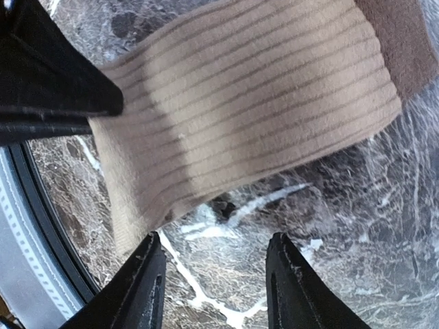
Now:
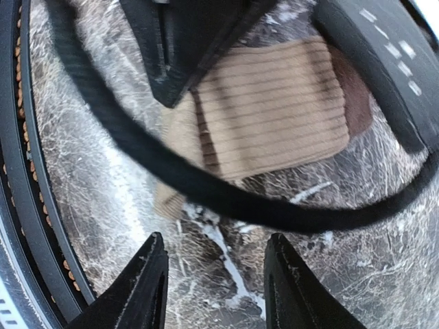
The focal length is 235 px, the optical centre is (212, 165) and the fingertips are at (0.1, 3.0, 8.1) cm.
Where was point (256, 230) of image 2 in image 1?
[202, 239]
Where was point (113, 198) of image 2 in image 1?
[81, 200]
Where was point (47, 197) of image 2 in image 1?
[46, 198]
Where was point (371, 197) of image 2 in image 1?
[384, 205]
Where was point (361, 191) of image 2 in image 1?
[366, 197]
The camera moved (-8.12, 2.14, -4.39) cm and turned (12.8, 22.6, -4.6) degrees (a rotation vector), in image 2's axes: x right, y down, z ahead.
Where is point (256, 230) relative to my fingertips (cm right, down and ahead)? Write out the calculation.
Same point in image 1: (202, 239)
Lens distortion: small
With the camera's turn undone = (202, 239) rotated by (-12.8, -22.6, 4.6) degrees = (85, 310)
Parallax in x = 85 - 256 = -171 px
Pixels from centre = 85 - 212 = -127 px
Depth = (focal length · move right - pixels from centre · move ahead) / parallax = (235 · (-8.12) - (-127) · (-4.39)) / (-171) = (-1908.2 - 557.53) / (-171) = -2465.73 / (-171) = 14.4 cm
Right of the camera ≈ 2.8 cm
Down from the camera ≈ 4.2 cm
From the fingertips = (right, down, depth) - fingertips = (2.8, 4.2, 14.4) - (0.1, 3.0, 8.1) = (2.7, 1.2, 6.3) cm
Between the fingers? no
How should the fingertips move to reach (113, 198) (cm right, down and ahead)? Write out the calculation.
Same point in image 1: (81, 200)
Lens distortion: too large to triangulate
Estimated depth ≈ 13.6 cm
Right of the camera ≈ -6.1 cm
Down from the camera ≈ 2.1 cm
From the fingertips = (right, down, depth) - fingertips = (-6.1, 2.1, 13.6) - (0.1, 3.0, 8.1) = (-6.2, -0.9, 5.5) cm
Between the fingers? no
